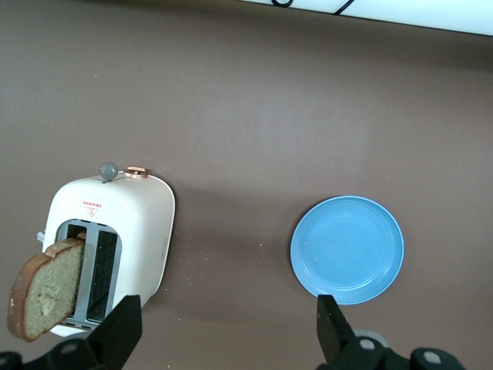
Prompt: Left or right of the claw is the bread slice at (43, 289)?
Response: Left

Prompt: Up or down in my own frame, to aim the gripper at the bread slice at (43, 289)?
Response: Down

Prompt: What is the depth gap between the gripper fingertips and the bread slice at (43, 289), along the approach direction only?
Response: 17.0 centimeters

